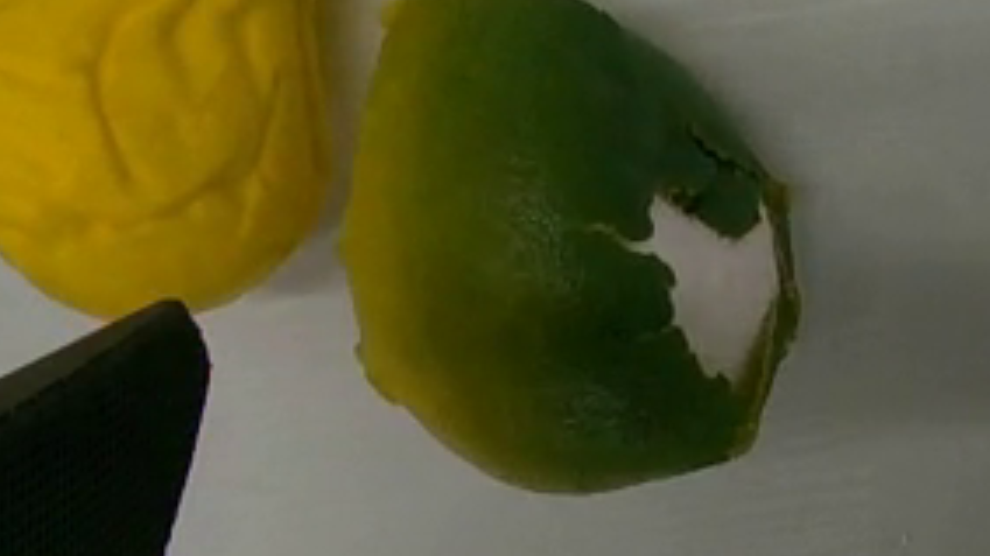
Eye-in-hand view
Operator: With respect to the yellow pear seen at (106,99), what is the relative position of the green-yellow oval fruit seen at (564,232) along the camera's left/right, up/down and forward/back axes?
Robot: right: 6.4cm, down: 1.8cm and back: 0.7cm
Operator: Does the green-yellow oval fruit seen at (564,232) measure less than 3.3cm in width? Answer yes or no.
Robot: no
